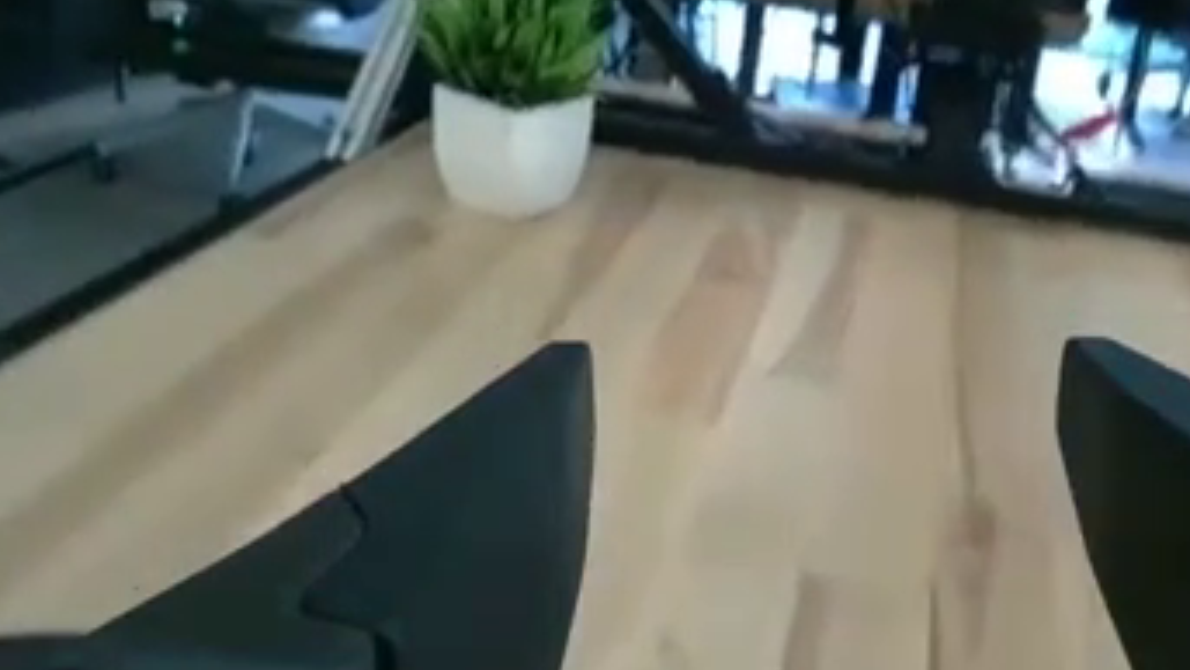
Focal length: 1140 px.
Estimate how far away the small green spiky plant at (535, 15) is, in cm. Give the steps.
Actual span ≈ 9.8 cm
Edges: (426, 0), (605, 25)
Span in pixels = √((605 - 426)² + (25 - 0)²) = 181 px
Depth = focal length × actual span / span in pixels = 1140 × 9.8 / 181 = 61.7 cm
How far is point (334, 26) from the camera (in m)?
0.838
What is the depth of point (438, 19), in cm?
61.4
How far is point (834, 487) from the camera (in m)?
0.431
